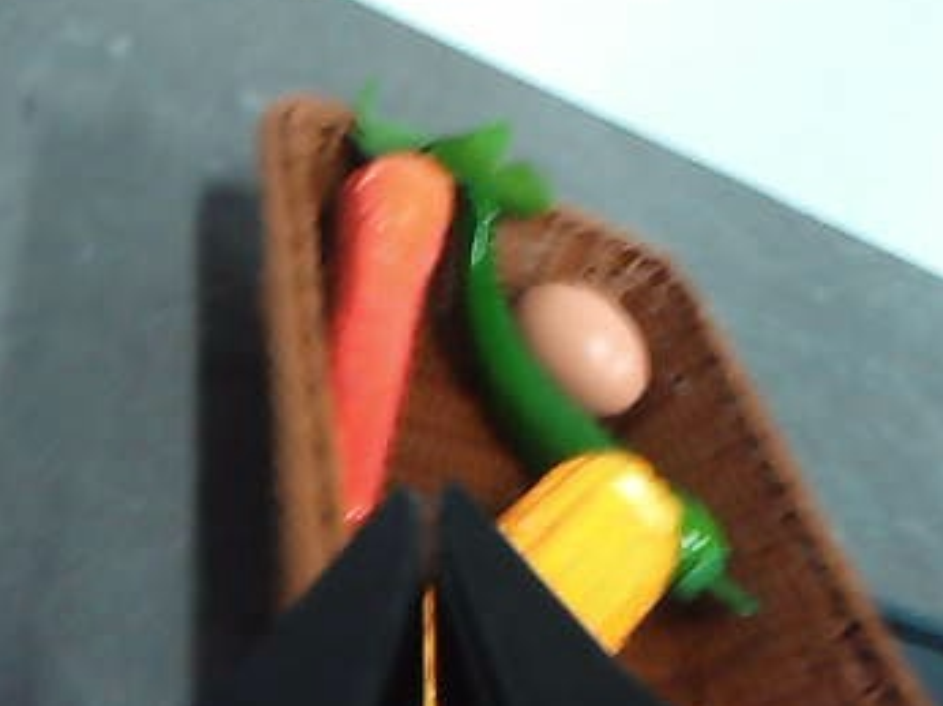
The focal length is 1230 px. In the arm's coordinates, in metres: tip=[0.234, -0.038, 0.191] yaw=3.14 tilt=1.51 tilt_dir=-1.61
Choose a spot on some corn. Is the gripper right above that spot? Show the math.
Corn: pixel (587, 543)
Spot straight below the gripper: below the picture
Gap right in the picture ≈ 0.102 m
Gap up in the picture ≈ 0.168 m
Picture right, in the arm's axes = (cos(yaw), sin(yaw)) = (cos(3.14), sin(3.14)) = (-1.000, 0.002)
Picture up, in the arm's axes = (-sin(yaw), cos(yaw)) = (-0.002, -1.000)
Move = gap right × picture right + gap up × picture up = 0.102 × (-1.000, 0.002) + 0.168 × (-0.002, -1.000) = (-0.102, -0.168) m
Goal = tip + move = (0.234, -0.038) + (-0.102, -0.168) = (0.132, -0.206) m
Distance to move = √((-0.102)² + (-0.168)²) = 0.197 m
Lined up (within 0.02 m)? 0.197 ≥ 0.02, so no
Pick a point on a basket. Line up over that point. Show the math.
Basket: pixel (764, 633)
Spot straight below the gripper: below the picture
Gap right in the picture ≈ 0.183 m
Gap up in the picture ≈ 0.196 m
Picture right, in the arm's axes = (cos(yaw), sin(yaw)) = (cos(3.14), sin(3.14)) = (-1.000, 0.002)
Picture up, in the arm's axes = (-sin(yaw), cos(yaw)) = (-0.002, -1.000)
Move = gap right × picture right + gap up × picture up = 0.183 × (-1.000, 0.002) + 0.196 × (-0.002, -1.000) = (-0.183, -0.196) m
Goal = tip + move = (0.234, -0.038) + (-0.183, -0.196) = (0.051, -0.234) m
Distance to move = √((-0.183)² + (-0.196)²) = 0.268 m
Lined up already (within 0.02 m)? 0.268 ≥ 0.02, so no
